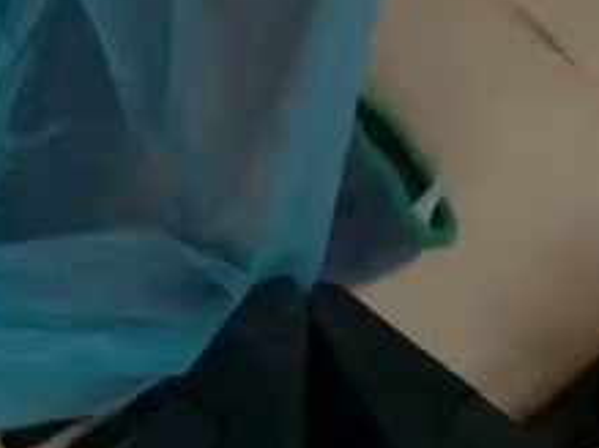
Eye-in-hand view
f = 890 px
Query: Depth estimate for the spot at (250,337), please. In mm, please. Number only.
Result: 86
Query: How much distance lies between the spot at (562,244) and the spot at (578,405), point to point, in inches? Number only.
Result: 2.8
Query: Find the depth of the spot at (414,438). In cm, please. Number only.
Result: 6.8
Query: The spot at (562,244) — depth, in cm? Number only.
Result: 40.5
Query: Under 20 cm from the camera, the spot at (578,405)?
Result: No.
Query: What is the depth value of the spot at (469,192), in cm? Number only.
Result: 41.2
